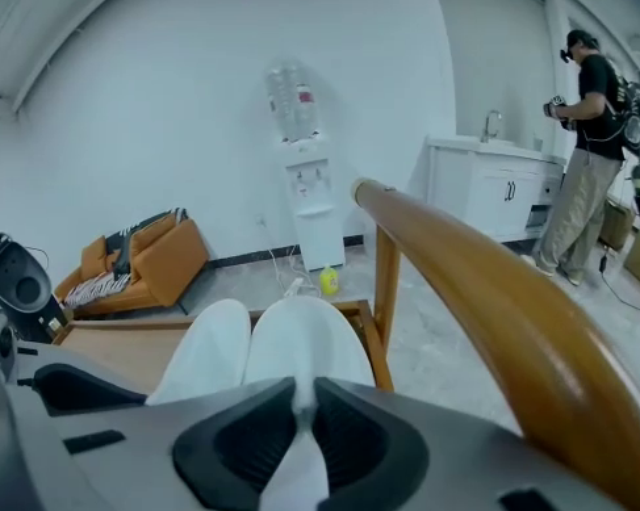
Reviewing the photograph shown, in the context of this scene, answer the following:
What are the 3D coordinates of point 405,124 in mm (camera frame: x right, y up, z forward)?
(581, 903, 1200)

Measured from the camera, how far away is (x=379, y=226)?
0.15 meters

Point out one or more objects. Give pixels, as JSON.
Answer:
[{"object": "person", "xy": [582, 150]}, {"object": "water dispenser", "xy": [306, 176]}]

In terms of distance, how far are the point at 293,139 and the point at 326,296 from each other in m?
0.96

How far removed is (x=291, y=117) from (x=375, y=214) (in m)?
1.16

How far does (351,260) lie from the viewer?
148.6cm

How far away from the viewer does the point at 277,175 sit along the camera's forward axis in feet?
4.48

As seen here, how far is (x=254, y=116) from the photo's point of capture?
45.57 inches

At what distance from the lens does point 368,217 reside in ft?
4.55

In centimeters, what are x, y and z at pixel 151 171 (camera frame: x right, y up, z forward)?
(-132.0, 72.1, 124.2)

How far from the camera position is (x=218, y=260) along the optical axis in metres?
1.69

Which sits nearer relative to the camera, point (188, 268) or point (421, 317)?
point (421, 317)

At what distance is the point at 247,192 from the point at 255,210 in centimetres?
15.3

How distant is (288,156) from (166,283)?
1.11 metres

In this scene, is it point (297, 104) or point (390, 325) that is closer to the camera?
point (390, 325)

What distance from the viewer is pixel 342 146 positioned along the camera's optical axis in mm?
1279

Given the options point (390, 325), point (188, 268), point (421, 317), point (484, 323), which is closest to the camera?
point (484, 323)

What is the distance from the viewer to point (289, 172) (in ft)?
3.62
